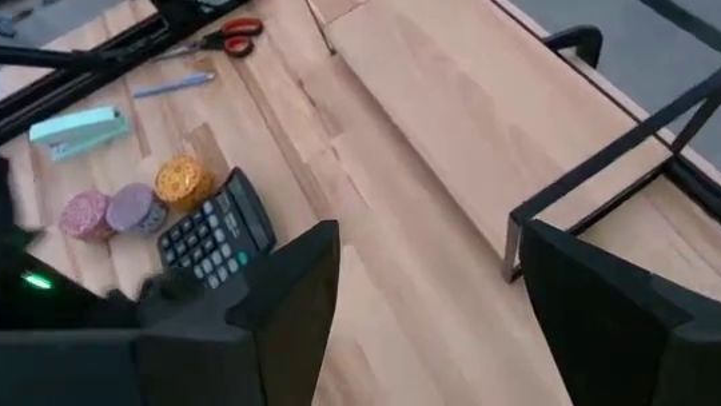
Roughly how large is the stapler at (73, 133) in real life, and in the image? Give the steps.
Real span ≈ 12.0 cm
Edge pixels: (39, 145), (123, 117)
Span in pixels = √((123 - 39)² + (145 - 117)²) = 89 px
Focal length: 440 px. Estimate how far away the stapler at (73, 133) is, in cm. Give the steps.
Depth = focal length × real span / span in pixels = 440 × 12.0 / 89 = 59.3 cm
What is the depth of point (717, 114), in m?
1.356
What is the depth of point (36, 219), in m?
0.595
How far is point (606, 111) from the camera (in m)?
0.446
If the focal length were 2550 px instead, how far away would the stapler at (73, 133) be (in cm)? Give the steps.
Depth = focal length × real span / span in pixels = 2550 × 12.0 / 89 = 343.8 cm
